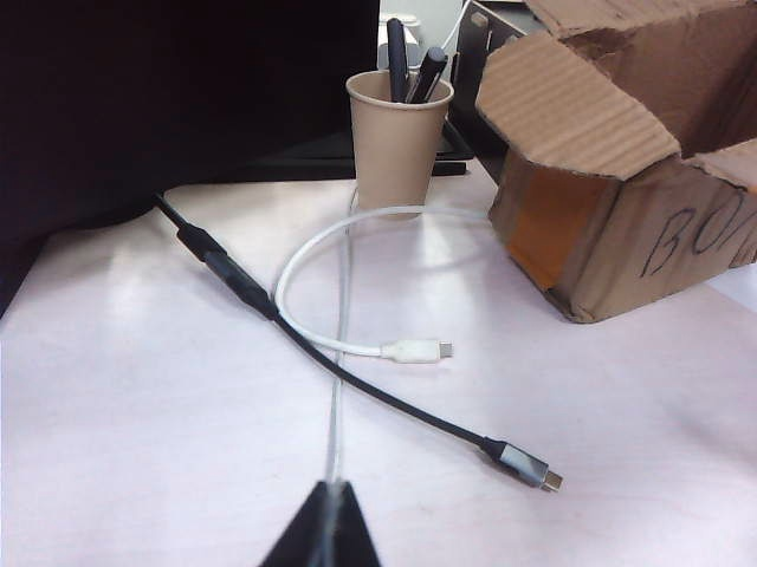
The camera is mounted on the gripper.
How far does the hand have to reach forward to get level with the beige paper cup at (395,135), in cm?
Something like 29.9 cm.
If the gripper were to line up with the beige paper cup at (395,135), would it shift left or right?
Right, judging by the image.
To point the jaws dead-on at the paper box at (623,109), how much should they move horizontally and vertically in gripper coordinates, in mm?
You'd move 112 mm to the right and 31 mm up.
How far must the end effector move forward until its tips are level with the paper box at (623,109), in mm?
Roughly 185 mm.
